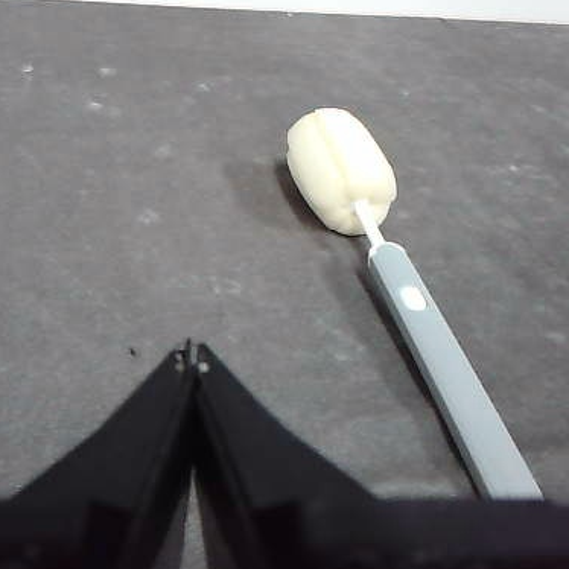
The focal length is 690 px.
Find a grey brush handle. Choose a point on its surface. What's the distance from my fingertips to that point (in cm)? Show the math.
Where the fingertips would meet: at (190, 366), depth ≈ 13.3 cm
Grey brush handle: at (495, 463), depth ≈ 25.5 cm
Forward = object depth − fingertip depth = 25.5 − 13.3 = 12.2 cm
Right of the fingertips ≈ 11.2 cm
Down from the fingertips ≈ 6.0 cm
Straight-line distance = √(forward² + right² + down²) = √(12.2² + 11.2² + 6.0²) = 17.6 cm
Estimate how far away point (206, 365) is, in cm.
11.9
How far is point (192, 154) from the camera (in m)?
0.47
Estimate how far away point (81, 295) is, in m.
0.33
